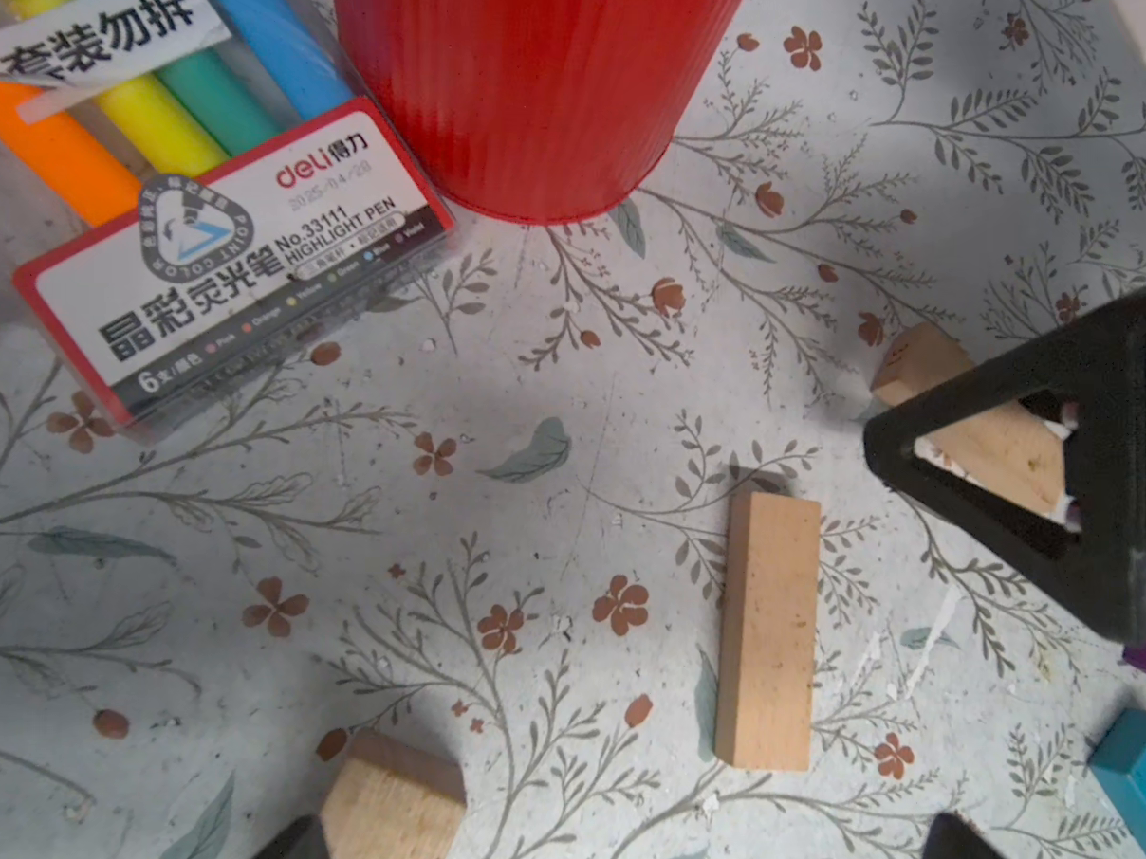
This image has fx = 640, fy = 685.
(1) Quick one: depth of the red cup at pixel (525, 35)?
Solution: 0.130 m
(2) how far is it the red cup at pixel (525, 35) to the tan wood block at pixel (771, 545)
Solution: 0.136 m
(3) 0.057 m wide hole, the tan wood block at pixel (771, 545) pass or not
Write 1 for yes and 0 for no.
Solution: 1
